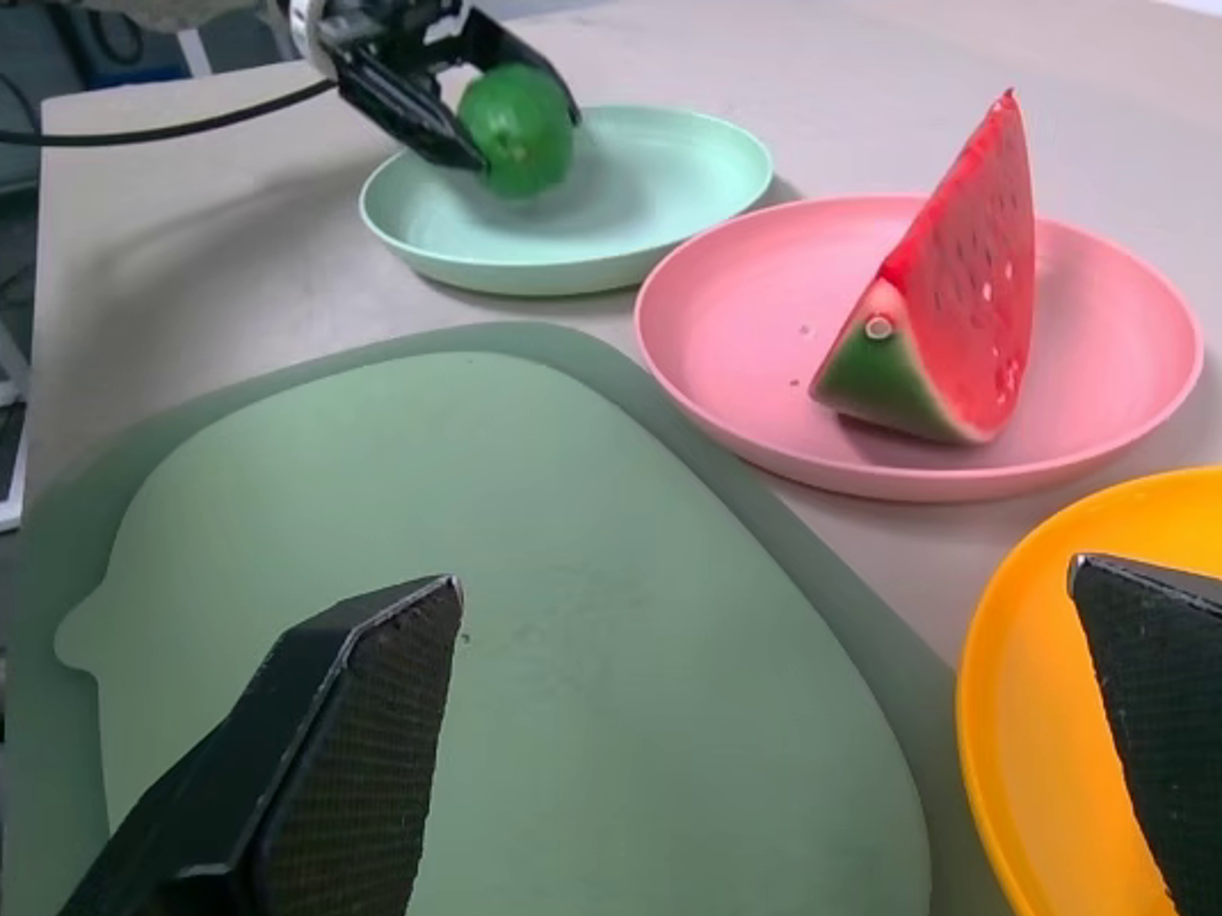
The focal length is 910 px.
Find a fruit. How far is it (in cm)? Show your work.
Location: (512, 108)
Endpoints: (478, 146), (570, 110)
Size in the image = √((570 - 478)² + (146 - 110)²) = 99 px
Real size ≈ 4.5 cm
Depth = focal length · real size / size in the image = 910 · 4.5 / 99 = 41.4 cm
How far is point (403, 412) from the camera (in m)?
0.32
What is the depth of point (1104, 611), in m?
0.09
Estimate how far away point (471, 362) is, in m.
0.34
